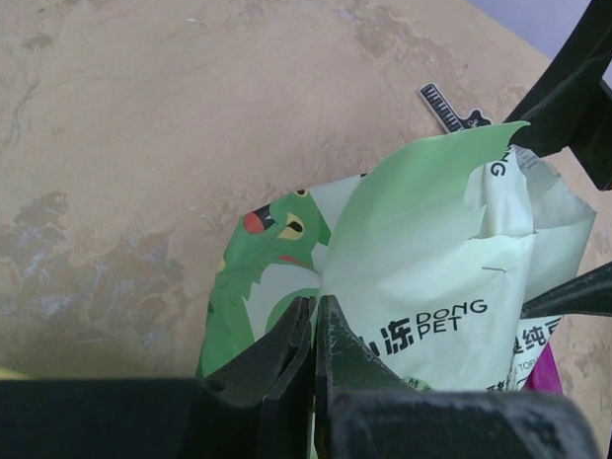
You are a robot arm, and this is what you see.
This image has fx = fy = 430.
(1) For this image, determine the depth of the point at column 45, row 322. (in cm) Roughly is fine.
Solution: 31 cm
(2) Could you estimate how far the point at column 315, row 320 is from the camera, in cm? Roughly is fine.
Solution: 12 cm
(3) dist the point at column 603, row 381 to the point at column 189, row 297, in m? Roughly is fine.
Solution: 0.39 m
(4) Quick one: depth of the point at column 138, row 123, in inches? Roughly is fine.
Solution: 15 in
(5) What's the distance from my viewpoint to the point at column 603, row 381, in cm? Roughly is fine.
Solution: 39 cm
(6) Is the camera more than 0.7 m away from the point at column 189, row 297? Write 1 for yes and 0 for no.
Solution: 0
